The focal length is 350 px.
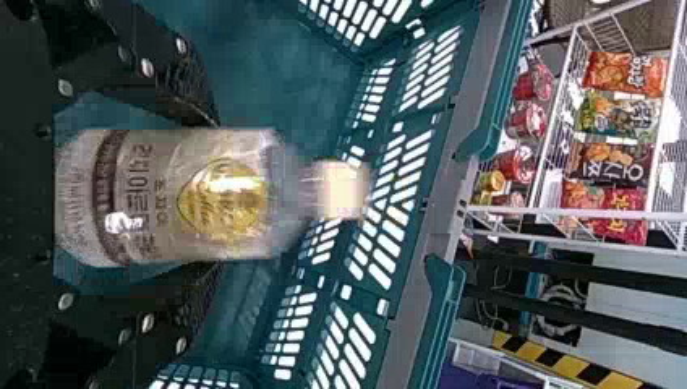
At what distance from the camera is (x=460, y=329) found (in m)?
1.93

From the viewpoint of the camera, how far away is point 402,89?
0.38 m

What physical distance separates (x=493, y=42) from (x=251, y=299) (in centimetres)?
36.3

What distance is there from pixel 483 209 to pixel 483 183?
21.2 cm

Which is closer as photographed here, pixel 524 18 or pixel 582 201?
pixel 524 18

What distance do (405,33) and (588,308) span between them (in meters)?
1.90

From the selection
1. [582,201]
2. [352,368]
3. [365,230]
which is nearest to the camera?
[352,368]

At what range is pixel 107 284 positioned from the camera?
1.104 ft

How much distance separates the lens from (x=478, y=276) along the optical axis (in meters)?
1.99

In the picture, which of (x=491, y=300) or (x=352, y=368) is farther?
(x=491, y=300)

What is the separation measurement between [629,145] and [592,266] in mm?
406

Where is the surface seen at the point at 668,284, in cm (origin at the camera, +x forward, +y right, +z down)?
(89.6, 82.0, 23.5)

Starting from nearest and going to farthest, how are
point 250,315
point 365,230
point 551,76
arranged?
point 365,230, point 250,315, point 551,76

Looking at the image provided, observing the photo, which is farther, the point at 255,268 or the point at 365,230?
the point at 255,268

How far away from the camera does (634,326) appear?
1140mm

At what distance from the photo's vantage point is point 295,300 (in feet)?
1.27

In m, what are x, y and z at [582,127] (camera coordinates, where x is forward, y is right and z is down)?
(1.168, 0.783, -0.220)

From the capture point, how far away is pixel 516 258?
1.23 meters

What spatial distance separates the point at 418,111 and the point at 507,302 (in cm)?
138.7

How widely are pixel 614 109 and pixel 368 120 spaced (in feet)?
3.73

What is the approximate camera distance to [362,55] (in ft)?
1.55

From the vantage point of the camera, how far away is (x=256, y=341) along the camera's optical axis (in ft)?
1.35

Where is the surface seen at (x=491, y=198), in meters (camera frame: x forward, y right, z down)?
(1.322, 0.539, 0.021)
